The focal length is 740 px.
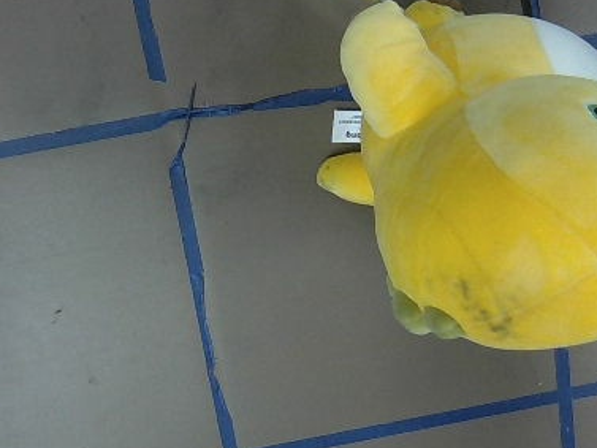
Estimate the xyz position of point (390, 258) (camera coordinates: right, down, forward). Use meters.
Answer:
(0.038, 0.014, 0.307)

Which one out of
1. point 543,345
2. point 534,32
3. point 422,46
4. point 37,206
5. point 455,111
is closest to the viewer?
point 543,345

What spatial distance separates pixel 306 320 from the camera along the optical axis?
1.603 ft

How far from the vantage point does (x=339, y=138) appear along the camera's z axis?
1.527ft

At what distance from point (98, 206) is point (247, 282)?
0.351ft

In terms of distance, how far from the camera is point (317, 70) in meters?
0.456

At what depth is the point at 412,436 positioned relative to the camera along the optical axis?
515 millimetres

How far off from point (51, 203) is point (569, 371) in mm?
366

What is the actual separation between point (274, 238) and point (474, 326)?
0.209 metres

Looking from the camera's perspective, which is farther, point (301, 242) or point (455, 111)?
point (301, 242)

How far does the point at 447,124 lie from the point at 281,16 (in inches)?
7.35

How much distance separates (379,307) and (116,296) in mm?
173

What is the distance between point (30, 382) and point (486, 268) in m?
0.330

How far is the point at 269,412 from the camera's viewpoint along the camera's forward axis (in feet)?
1.637

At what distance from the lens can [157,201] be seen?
0.461 metres

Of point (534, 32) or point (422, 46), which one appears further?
point (534, 32)

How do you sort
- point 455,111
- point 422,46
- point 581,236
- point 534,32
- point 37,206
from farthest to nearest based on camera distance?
point 37,206 > point 534,32 > point 422,46 > point 455,111 > point 581,236

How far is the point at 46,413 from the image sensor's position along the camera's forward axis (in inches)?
18.90

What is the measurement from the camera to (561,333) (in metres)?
0.275

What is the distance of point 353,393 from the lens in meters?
0.503

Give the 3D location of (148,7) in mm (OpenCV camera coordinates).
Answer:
(-90, -130, 436)

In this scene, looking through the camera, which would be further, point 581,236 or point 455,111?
point 455,111

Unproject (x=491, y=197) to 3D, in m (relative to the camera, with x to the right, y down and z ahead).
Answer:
(0.069, -0.010, 0.269)
